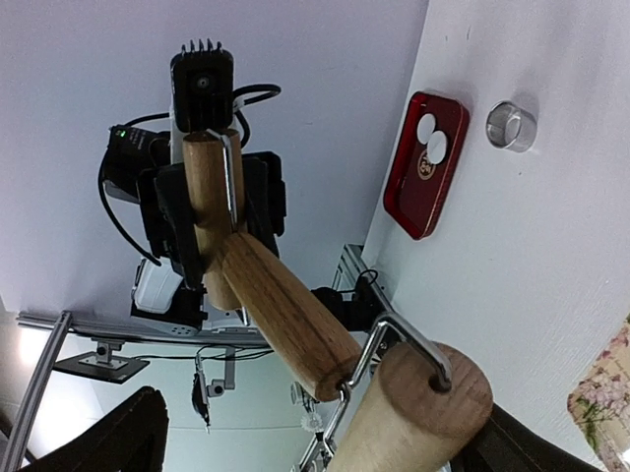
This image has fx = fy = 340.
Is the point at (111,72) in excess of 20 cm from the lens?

yep

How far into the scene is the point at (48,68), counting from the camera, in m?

0.467 m or so.

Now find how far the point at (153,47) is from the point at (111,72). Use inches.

About 3.6 in.

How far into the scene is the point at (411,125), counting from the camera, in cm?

The point at (411,125) sits about 59.3 cm away.

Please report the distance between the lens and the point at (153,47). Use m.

It's about 0.507 m away.

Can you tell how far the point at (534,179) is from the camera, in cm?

The camera is 33.7 cm from the point at (534,179).

